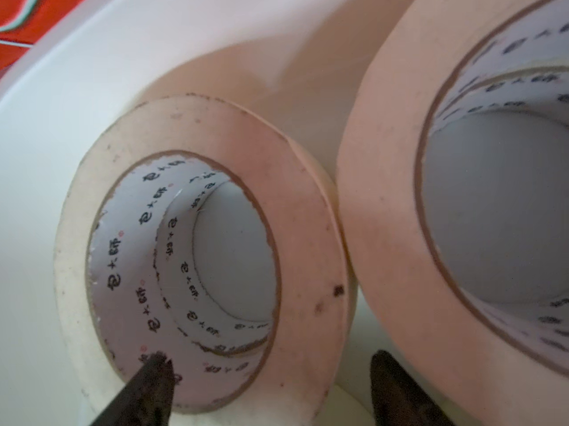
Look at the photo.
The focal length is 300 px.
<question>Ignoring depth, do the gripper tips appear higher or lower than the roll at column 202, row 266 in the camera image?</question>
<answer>lower</answer>
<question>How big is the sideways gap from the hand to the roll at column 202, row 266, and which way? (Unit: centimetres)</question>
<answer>left 4.1</answer>
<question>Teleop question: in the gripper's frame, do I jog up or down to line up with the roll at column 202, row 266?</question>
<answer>down</answer>
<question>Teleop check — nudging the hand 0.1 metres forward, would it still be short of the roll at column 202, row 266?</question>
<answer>no</answer>
